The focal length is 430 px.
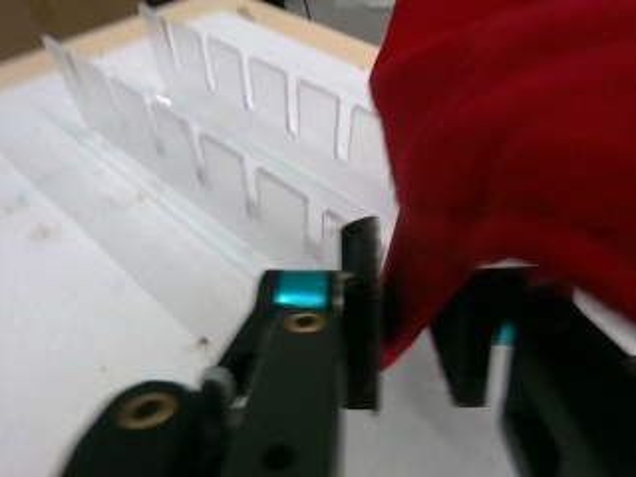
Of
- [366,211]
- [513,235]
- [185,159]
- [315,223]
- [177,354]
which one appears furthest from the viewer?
[366,211]

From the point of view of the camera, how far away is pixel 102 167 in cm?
29.5

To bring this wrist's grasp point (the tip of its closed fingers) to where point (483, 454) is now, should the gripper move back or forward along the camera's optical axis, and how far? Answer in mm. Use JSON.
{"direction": "forward", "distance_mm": 54}

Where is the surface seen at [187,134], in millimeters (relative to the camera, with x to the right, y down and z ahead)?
(-62, -50, 213)

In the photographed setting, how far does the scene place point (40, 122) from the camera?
0.334 meters

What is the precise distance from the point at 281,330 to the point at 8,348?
0.656ft

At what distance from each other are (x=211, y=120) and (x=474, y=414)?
261mm

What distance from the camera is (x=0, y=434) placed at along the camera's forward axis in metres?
0.186

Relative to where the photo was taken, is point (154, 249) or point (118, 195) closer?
point (154, 249)

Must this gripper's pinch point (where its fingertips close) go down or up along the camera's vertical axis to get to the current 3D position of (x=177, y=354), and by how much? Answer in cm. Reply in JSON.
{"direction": "down", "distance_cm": 4.7}

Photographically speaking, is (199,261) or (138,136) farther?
(138,136)

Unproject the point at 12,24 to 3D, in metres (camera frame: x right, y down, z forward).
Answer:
(-0.968, -0.683, 1.459)

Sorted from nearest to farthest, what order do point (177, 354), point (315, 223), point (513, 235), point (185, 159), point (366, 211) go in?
point (513, 235) < point (315, 223) < point (177, 354) < point (185, 159) < point (366, 211)

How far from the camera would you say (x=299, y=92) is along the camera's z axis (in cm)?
24.3

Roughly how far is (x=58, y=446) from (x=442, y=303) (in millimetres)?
176

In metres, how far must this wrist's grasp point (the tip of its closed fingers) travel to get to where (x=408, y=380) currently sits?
0.097

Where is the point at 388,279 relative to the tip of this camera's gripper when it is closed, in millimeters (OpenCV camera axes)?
(-4, 2, -22)

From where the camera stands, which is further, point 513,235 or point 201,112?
point 201,112

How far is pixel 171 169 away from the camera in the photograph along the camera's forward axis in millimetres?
255

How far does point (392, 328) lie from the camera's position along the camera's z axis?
90 millimetres

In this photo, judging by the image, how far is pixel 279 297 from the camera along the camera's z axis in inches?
3.38

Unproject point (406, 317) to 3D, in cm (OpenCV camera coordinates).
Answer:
(1.8, 1.6, 8.7)

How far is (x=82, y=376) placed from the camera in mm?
200

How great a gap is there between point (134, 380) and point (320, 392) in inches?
6.60

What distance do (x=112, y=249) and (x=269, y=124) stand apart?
0.399 ft

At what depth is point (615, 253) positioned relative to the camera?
4.8cm

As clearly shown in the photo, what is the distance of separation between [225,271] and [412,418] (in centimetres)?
11.9
